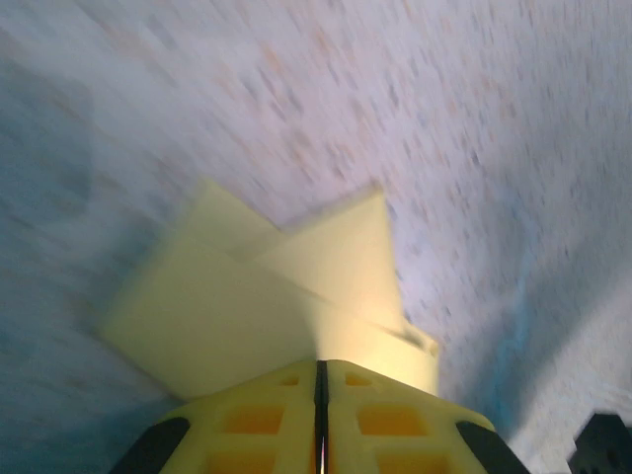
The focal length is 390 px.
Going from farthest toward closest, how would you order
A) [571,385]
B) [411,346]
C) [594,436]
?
1. [571,385]
2. [594,436]
3. [411,346]

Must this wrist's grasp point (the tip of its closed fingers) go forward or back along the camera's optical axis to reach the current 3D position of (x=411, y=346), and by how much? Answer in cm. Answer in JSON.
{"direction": "forward", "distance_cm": 2.7}

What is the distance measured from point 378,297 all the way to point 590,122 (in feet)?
0.531

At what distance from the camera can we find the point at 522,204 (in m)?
0.155

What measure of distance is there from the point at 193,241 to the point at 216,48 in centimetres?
3.4

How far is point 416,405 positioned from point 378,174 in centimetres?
5.4

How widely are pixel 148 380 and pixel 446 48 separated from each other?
0.109 m

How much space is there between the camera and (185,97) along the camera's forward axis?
0.209 feet

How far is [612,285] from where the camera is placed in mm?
277

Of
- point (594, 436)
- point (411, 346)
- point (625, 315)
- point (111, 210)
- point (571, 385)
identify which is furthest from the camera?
point (625, 315)

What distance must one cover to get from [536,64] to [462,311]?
95 millimetres

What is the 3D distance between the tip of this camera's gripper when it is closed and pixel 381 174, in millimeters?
53

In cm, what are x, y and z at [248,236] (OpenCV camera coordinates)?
(-1.3, 0.0, 7.6)

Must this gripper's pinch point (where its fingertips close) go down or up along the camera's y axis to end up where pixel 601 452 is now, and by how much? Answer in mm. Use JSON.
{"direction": "down", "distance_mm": 49}

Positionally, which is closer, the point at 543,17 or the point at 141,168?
the point at 141,168

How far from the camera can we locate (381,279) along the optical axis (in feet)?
0.345

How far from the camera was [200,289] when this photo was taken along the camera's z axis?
7.2cm

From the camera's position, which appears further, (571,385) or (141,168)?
(571,385)

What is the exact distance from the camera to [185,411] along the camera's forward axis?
0.217 ft

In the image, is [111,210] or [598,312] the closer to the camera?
[111,210]

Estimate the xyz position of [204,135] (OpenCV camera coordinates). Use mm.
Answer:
(-19, -18, 67)

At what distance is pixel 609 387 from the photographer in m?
0.335

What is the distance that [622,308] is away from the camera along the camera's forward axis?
313 millimetres

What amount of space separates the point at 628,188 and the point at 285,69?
284 mm

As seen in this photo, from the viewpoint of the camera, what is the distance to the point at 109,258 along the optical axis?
61mm

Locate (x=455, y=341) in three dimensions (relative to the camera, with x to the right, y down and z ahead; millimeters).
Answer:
(51, 38, 139)

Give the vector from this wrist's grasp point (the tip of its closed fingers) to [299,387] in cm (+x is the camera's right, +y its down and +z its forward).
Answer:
(-0.4, -0.5, -1.9)
